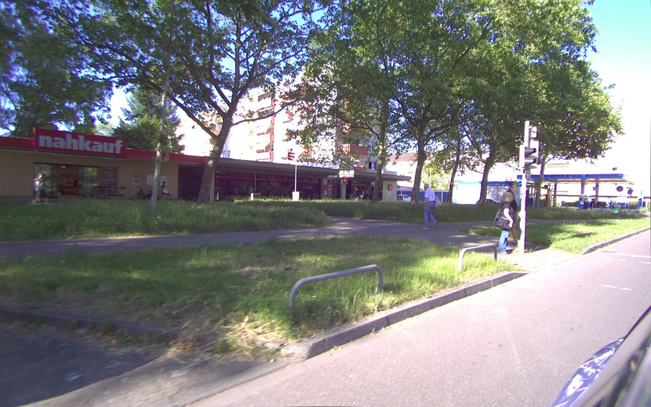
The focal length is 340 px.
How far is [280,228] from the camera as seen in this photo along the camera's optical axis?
11.0 metres

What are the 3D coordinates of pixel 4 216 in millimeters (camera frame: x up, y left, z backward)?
(-426, 8375, -8915)

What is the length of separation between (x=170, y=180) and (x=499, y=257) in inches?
1078

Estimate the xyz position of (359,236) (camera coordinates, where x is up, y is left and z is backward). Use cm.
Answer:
(-100, -107, -952)

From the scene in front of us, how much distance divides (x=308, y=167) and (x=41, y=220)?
28.8 m

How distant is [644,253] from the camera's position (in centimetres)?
992

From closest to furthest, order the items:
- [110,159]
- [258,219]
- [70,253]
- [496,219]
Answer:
[70,253] < [496,219] < [258,219] < [110,159]

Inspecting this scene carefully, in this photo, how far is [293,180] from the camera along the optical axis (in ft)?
123

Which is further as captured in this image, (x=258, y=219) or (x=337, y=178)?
(x=337, y=178)

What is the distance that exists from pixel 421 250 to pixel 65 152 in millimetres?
25217

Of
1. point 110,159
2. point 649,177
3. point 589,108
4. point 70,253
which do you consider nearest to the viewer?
point 70,253

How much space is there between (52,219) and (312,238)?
6.57 meters

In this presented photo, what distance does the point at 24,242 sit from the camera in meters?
6.88

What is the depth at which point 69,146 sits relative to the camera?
73.3 feet

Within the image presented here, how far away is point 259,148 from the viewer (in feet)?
181

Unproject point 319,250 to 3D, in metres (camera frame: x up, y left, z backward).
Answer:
(-1.06, 0.03, -7.36)

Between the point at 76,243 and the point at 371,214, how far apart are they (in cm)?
1283

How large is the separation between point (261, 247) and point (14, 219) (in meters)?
5.84

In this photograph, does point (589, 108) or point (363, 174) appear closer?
point (589, 108)

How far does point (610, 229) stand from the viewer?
1506cm

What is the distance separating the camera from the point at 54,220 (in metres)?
8.18

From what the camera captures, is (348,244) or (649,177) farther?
(649,177)

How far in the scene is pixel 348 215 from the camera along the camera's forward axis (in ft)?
59.2
